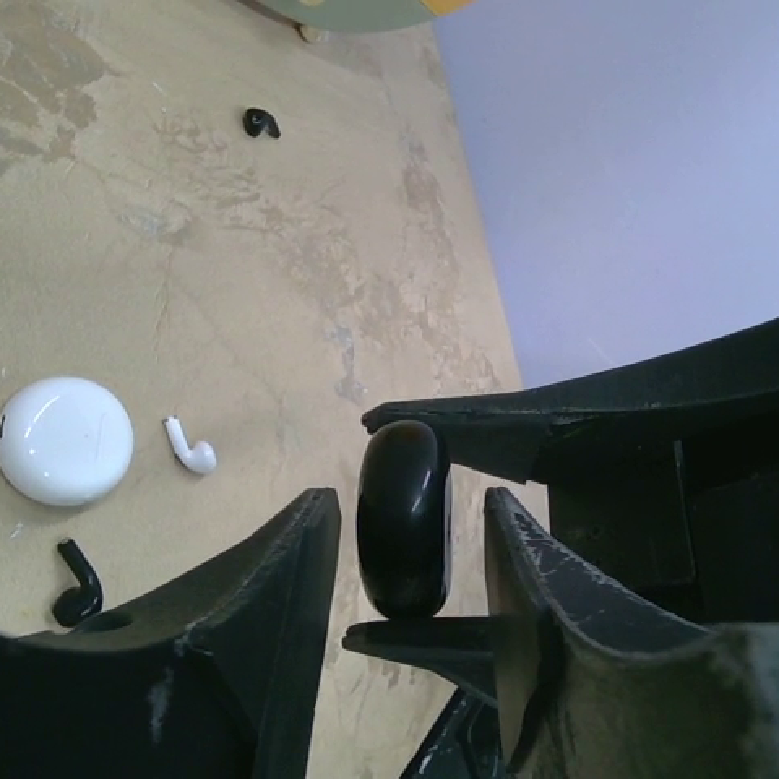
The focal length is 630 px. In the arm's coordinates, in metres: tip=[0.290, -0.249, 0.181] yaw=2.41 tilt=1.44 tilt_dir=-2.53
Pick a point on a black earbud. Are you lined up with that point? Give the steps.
Black earbud: at (83, 583)
Going straight down, the gripper lands at: (4, 574)
Gap right in the image: about 0.025 m
Gap up in the image: about 0.001 m
Image right, in the arm's axes = (cos(yaw), sin(yaw)) = (cos(2.41), sin(2.41)) = (-0.744, 0.668)
Image up, in the arm's axes = (-sin(yaw), cos(yaw)) = (-0.668, -0.744)
Move = gap right * image right + gap up * image up = 0.025 * (-0.744, 0.668) + 0.001 * (-0.668, -0.744) = (-0.019, 0.016) m
New position = tip + move = (0.290, -0.249) + (-0.019, 0.016) = (0.271, -0.233) m
Distance to move = sqrt((-0.019)^2 + 0.016^2) = 0.025 m
Lined up (within 0.02 m)? 0.025 >= 0.02, so no
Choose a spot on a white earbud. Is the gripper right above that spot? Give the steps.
White earbud: at (198, 458)
Going straight down, the gripper lands at: (4, 574)
Gap right in the image: about 0.066 m
Gap up in the image: about 0.066 m
Image right, in the arm's axes = (cos(yaw), sin(yaw)) = (cos(2.41), sin(2.41)) = (-0.744, 0.668)
Image up, in the arm's axes = (-sin(yaw), cos(yaw)) = (-0.668, -0.744)
Move = gap right * image right + gap up * image up = 0.066 * (-0.744, 0.668) + 0.066 * (-0.668, -0.744) = (-0.093, -0.005) m
New position = tip + move = (0.290, -0.249) + (-0.093, -0.005) = (0.197, -0.254) m
Distance to move = sqrt((-0.093)^2 + (-0.005)^2) = 0.093 m
Lined up (within 0.02 m)? 0.093 >= 0.02, so no
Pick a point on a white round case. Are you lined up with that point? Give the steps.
White round case: at (65, 440)
Going straight down, the gripper lands at: (4, 574)
Gap right in the image: about -0.003 m
Gap up in the image: about 0.047 m
Image right, in the arm's axes = (cos(yaw), sin(yaw)) = (cos(2.41), sin(2.41)) = (-0.744, 0.668)
Image up, in the arm's axes = (-sin(yaw), cos(yaw)) = (-0.668, -0.744)
Move = gap right * image right + gap up * image up = -0.003 * (-0.744, 0.668) + 0.047 * (-0.668, -0.744) = (-0.029, -0.037) m
New position = tip + move = (0.290, -0.249) + (-0.029, -0.037) = (0.261, -0.286) m
Distance to move = sqrt((-0.029)^2 + (-0.037)^2) = 0.047 m
Lined up (within 0.02 m)? 0.047 >= 0.02, so no
